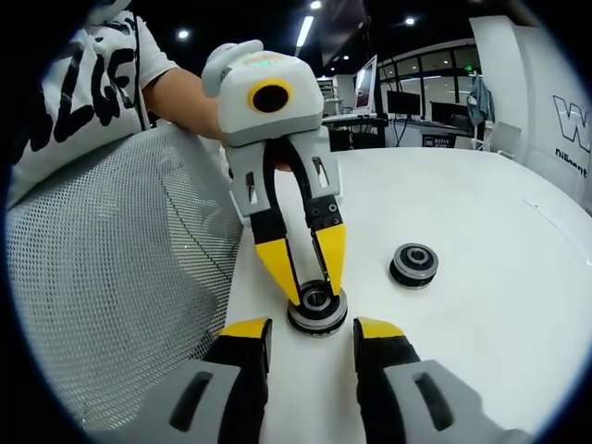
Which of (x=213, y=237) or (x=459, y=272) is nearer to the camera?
(x=459, y=272)

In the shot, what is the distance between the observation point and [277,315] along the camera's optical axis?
0.472 ft

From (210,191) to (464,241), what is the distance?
0.342m

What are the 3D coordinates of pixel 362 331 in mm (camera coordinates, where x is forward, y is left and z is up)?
(89, -30, -53)

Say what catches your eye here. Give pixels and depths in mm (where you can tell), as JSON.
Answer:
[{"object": "rubber ring", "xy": [316, 329]}, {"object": "metal wheel", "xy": [316, 310], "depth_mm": 124}]

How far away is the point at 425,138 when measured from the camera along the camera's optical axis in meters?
1.600

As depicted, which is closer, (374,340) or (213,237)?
(374,340)

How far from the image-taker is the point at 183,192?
204 mm

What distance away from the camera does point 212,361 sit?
63 millimetres

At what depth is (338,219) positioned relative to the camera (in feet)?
0.434

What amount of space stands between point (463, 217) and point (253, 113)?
287 millimetres

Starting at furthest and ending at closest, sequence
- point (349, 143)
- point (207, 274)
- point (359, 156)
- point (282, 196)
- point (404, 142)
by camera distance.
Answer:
point (349, 143) > point (404, 142) > point (359, 156) > point (282, 196) > point (207, 274)

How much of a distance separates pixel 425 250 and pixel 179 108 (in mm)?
365

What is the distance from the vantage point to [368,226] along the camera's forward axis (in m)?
0.231

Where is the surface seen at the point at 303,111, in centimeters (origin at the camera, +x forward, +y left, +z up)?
(11.9, 0.1, 8.1)

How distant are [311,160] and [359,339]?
0.123 metres

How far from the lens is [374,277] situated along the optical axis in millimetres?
163

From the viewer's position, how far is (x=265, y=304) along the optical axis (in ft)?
0.507
